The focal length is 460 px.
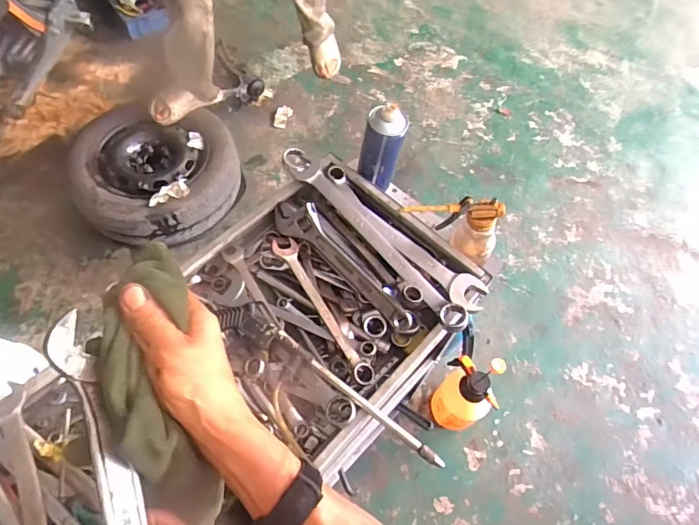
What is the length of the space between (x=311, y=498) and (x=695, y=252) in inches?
57.17

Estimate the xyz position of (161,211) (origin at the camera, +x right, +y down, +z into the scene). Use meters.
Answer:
(-0.563, -0.152, 1.378)

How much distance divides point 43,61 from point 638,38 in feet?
7.700

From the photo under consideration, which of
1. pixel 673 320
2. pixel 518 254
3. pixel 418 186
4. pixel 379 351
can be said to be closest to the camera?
pixel 379 351

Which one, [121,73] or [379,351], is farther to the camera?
[121,73]

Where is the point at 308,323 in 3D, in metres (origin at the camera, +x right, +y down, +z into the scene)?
(-0.059, 0.088, 0.665)

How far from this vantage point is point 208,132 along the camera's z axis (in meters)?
1.491

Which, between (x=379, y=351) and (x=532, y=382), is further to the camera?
(x=532, y=382)

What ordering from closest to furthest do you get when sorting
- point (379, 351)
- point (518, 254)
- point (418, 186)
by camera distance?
point (379, 351)
point (518, 254)
point (418, 186)

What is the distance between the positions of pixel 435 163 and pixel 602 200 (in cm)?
58.5

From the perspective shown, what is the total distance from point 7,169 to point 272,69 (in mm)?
1015

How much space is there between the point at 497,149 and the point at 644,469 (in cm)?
109.4

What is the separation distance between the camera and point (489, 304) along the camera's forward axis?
4.758 feet

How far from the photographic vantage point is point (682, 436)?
4.138 ft

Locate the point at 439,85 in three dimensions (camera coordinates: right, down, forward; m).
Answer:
(0.376, -0.737, 1.917)

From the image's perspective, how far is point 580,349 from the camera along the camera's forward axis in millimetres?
1385

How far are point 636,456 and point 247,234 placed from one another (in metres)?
1.230

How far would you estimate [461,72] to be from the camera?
195.7 centimetres

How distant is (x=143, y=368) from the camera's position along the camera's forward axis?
1.005ft

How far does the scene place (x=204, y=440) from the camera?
312mm

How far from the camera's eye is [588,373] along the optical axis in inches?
53.52

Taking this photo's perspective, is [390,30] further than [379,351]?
Yes

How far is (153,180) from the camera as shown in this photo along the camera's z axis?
56.52 inches
